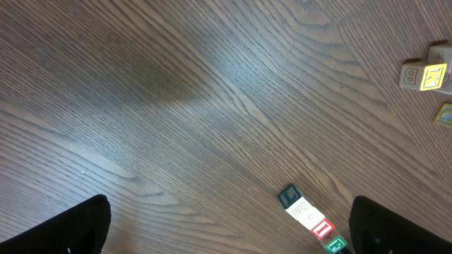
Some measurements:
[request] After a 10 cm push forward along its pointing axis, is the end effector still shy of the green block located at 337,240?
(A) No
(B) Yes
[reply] B
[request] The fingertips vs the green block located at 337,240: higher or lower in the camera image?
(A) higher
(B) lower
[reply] A
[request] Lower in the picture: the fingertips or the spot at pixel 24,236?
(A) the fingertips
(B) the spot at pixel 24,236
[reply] B
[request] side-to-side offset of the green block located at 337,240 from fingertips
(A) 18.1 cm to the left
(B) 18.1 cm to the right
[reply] B
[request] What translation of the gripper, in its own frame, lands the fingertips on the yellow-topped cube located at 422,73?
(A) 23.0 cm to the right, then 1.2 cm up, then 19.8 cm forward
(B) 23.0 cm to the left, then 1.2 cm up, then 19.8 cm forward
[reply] A
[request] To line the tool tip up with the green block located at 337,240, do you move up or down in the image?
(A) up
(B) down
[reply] B
